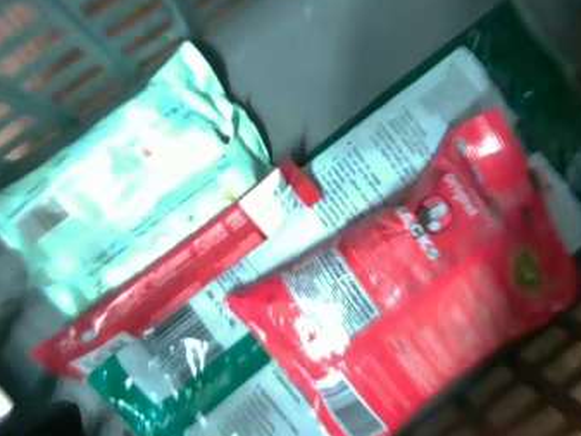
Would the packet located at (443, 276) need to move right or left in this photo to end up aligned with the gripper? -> left
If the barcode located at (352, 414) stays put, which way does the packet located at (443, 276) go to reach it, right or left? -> left
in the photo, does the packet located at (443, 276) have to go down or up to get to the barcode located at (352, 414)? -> down
